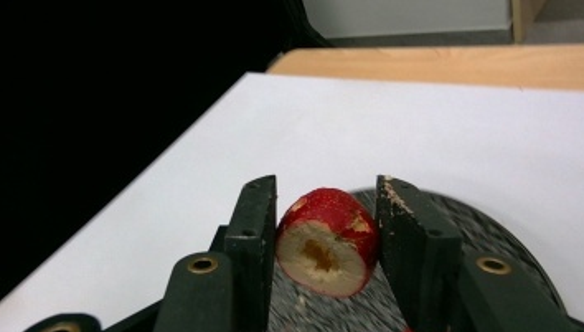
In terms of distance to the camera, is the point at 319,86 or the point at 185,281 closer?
the point at 185,281

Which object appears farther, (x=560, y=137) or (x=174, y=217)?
(x=174, y=217)

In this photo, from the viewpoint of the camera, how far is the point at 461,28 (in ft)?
3.629

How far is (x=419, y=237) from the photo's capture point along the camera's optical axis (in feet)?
0.241

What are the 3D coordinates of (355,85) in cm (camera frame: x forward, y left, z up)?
(43.2, -7.6, 9.7)

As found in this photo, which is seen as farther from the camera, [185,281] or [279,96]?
[279,96]

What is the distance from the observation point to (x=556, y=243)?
214 millimetres

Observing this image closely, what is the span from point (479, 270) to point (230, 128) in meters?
0.461

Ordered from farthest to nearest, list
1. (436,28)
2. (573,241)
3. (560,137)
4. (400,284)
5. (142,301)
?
(436,28)
(142,301)
(560,137)
(573,241)
(400,284)

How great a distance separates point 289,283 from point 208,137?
301 millimetres

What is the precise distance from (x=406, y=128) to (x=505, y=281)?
295 mm

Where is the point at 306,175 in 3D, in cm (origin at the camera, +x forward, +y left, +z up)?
(36.0, -1.4, -1.0)

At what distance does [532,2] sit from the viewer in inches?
40.99

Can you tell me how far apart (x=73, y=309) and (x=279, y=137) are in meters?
0.291

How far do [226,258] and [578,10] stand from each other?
4.526ft

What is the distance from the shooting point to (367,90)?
1.357 ft

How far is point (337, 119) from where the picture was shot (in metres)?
0.402

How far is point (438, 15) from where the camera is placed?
1.121 meters

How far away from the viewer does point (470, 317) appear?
6.1 centimetres

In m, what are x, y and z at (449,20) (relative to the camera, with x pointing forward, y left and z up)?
(1.112, -0.490, 0.453)

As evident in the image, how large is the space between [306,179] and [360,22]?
1080 millimetres

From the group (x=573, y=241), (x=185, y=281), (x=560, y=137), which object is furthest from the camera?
(x=560, y=137)

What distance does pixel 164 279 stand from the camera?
0.347 meters
